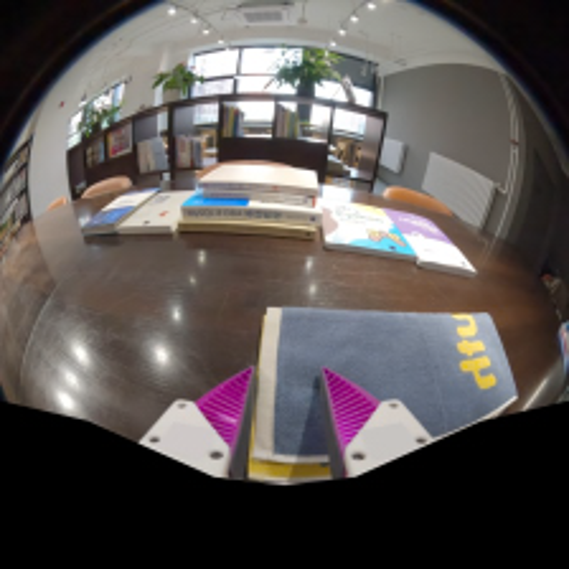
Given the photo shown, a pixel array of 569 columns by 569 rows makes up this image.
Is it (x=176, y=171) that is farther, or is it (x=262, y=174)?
(x=176, y=171)

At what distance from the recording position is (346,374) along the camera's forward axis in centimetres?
19.3

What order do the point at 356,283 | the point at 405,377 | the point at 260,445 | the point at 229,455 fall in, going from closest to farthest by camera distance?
1. the point at 229,455
2. the point at 260,445
3. the point at 405,377
4. the point at 356,283

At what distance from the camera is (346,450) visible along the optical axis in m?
0.065

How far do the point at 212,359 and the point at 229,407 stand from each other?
113 millimetres

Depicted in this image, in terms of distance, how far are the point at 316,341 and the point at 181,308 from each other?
6.37 inches

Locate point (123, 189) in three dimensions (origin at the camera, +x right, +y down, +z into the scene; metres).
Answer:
(-0.679, -0.397, 0.677)

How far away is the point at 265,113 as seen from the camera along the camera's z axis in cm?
391.8

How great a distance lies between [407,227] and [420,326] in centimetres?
32.3

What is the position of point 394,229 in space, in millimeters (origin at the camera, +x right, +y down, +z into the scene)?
(245, -120, 443)

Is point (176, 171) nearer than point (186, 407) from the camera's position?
No

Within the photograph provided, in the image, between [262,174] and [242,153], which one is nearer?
[262,174]

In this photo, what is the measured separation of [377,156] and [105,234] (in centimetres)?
161.3

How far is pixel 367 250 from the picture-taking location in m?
0.369

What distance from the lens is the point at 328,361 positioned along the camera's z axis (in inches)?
7.98

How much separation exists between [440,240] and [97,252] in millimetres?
778

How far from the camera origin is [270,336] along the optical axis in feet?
0.728

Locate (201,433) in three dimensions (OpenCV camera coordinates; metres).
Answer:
(-0.035, 0.063, 0.073)

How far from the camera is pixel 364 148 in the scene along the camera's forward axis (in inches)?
58.53

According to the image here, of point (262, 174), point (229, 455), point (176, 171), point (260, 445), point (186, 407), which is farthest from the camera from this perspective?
point (176, 171)

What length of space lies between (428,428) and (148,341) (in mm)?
304

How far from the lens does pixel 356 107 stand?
111.8cm

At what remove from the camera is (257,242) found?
37.1 centimetres
